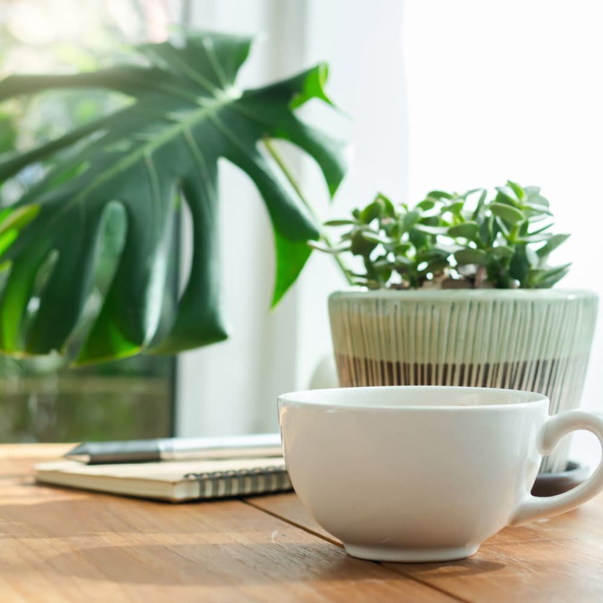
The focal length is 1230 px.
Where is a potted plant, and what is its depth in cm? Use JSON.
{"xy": [460, 297], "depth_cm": 60.6}
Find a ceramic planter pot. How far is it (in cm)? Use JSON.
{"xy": [468, 341], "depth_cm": 61.0}
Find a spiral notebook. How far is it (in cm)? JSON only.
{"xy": [172, 477], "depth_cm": 63.2}
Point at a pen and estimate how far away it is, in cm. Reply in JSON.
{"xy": [178, 448], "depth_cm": 71.4}
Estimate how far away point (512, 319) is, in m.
0.607
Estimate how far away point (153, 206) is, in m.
0.818
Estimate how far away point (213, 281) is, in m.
0.787
